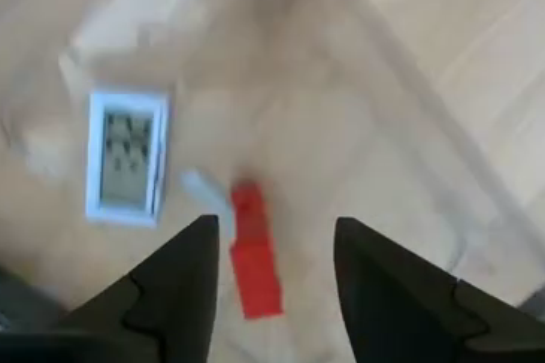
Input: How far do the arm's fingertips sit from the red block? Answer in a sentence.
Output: Right now, the red block is 8.6 cm from the gripper tips.
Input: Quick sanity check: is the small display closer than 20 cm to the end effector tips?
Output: yes
